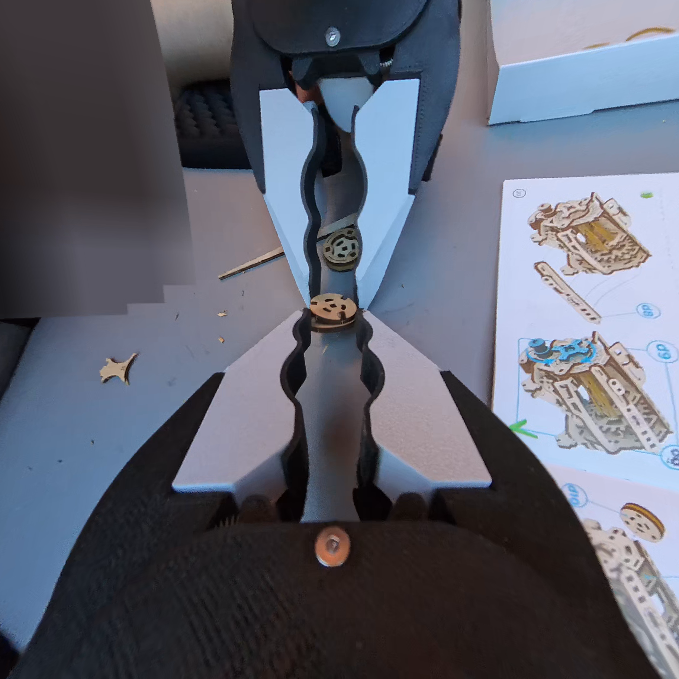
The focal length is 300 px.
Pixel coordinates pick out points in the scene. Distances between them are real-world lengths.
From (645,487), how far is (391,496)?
4.09 inches

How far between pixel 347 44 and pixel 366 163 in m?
0.04

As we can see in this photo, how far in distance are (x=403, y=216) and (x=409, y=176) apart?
1.6 centimetres

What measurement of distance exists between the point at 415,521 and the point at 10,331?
308 millimetres

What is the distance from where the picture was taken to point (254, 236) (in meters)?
0.21

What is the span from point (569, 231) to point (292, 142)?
0.15 meters

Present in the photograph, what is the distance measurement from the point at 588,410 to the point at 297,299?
0.494ft

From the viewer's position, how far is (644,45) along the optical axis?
148 mm

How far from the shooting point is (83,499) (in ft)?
0.56

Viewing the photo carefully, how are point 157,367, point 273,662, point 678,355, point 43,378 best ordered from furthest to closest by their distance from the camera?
point 43,378 → point 157,367 → point 678,355 → point 273,662

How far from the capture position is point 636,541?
0.10 metres

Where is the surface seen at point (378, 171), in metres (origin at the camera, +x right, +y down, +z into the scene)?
(0.017, -0.074, 0.130)

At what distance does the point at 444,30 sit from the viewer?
10.9 centimetres

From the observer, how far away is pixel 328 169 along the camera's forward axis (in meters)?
0.21

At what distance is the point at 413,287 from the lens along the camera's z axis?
6.57 inches

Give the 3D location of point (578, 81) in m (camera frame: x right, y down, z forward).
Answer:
(0.133, -0.144, 0.166)

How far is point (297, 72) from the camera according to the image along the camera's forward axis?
0.407ft

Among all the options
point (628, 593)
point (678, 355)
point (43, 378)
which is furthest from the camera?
point (43, 378)

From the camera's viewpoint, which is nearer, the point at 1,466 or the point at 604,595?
the point at 604,595

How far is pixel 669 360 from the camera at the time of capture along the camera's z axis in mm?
121

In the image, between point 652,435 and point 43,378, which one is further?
point 43,378

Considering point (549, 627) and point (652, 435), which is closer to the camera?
point (549, 627)

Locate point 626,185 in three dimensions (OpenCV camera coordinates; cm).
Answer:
(15.1, -8.1, 15.7)
